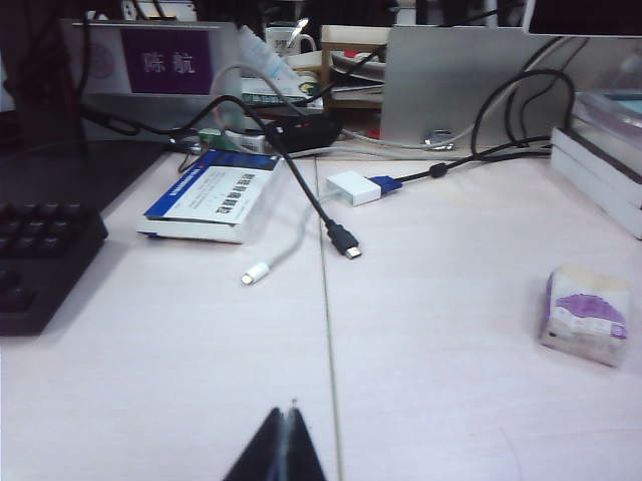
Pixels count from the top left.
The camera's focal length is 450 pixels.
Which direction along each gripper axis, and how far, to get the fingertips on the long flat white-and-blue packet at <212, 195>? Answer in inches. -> Left: 4.5 inches / down: 4.1 inches / forward: 14.3 inches.
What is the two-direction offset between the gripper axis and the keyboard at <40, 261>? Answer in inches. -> Left: 8.3 inches / down: 4.0 inches.
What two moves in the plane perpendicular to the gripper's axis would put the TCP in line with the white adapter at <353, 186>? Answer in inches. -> Right: 1.3 inches / down: 4.6 inches.
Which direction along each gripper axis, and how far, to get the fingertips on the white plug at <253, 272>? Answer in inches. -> Left: 2.2 inches / down: 5.0 inches / forward: 10.1 inches.
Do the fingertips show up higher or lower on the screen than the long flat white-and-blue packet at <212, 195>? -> Lower.
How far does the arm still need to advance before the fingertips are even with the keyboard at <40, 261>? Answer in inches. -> Around 9.0 inches.
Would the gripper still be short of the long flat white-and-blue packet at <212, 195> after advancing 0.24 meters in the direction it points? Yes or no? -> Yes.
